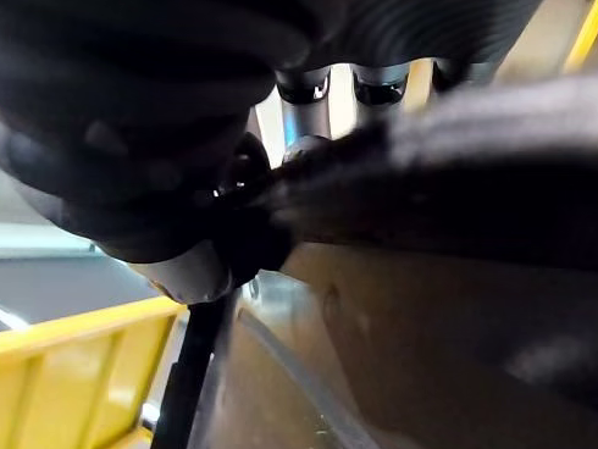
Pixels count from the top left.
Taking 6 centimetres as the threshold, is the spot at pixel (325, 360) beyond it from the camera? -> Yes.
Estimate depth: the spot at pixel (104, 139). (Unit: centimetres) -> About 5.0 centimetres from the camera.
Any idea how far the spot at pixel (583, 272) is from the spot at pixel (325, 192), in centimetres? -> That's roughly 5.5 centimetres.
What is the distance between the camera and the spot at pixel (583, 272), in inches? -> Looks like 2.8 inches.
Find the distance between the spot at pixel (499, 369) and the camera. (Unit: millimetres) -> 76 millimetres from the camera.
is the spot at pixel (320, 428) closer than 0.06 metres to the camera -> No.
